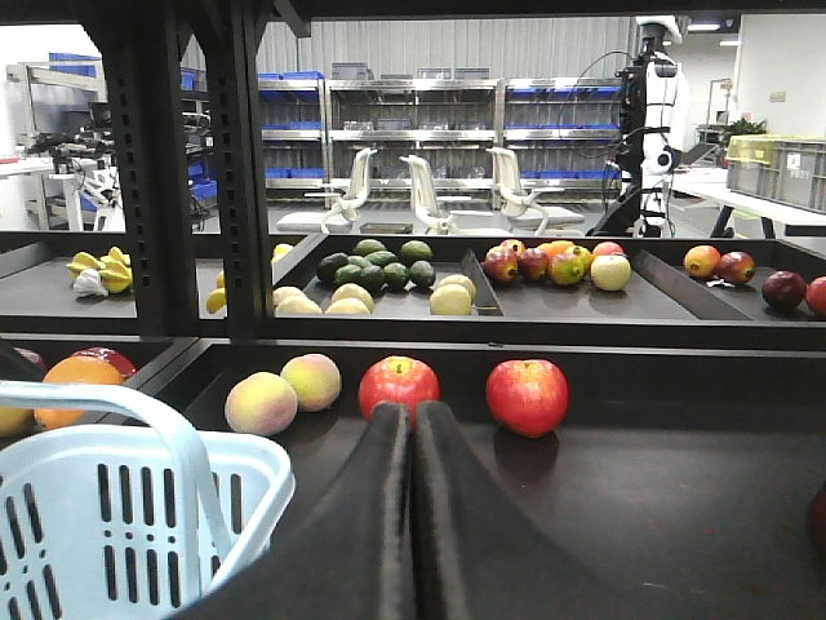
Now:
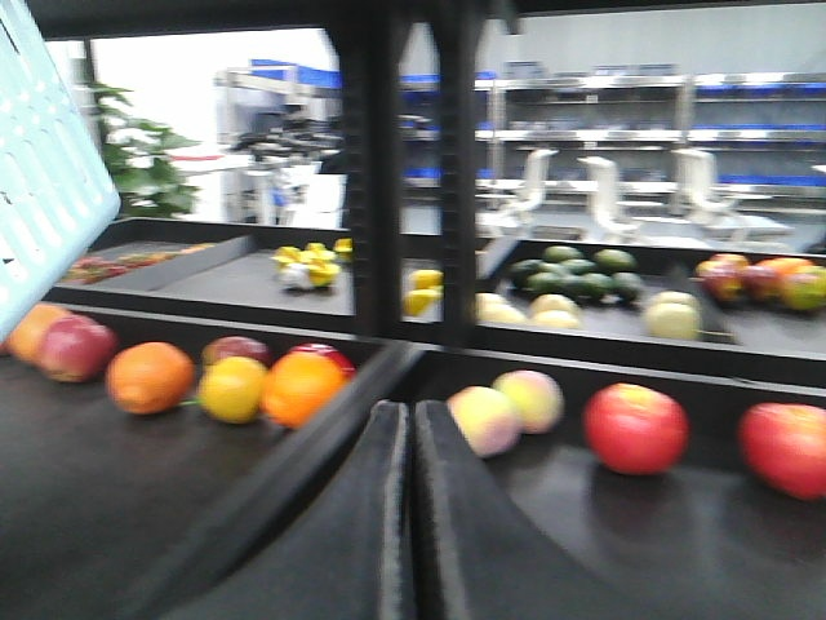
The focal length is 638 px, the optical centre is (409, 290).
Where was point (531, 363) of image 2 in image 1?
[318, 347]
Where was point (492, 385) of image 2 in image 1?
[280, 370]
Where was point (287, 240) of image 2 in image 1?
[88, 247]
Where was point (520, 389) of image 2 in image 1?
[299, 371]
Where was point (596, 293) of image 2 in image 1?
[396, 281]
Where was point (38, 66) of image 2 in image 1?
out of view
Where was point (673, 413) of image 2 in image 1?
[426, 377]
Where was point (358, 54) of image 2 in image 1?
[128, 53]
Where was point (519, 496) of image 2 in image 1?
[294, 466]
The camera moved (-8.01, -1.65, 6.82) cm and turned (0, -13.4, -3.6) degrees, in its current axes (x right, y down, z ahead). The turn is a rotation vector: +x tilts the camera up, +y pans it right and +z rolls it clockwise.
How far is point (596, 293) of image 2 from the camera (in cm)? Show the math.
Match in image 1: (396, 281)
Lens distortion: small
Corrected for the turn = (396, 281) rotated by (0, 13.4, 3.6) degrees = (548, 285)
Parallax in x = 548 - 596 = -48 px
Pixels from centre = 548 - 409 = 139 px
Depth = (focal length * move right - pixels from centre * move ahead) / parallax = (638 * (-8.01) - 139 * 6.82) / (-48) = (-5110.38 - 947.98) / (-48) = -6058.36 / (-48) = 126.2 cm
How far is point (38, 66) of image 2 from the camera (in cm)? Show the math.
Match in image 1: out of view, so can't triangulate
Depth ~ 31.2 cm
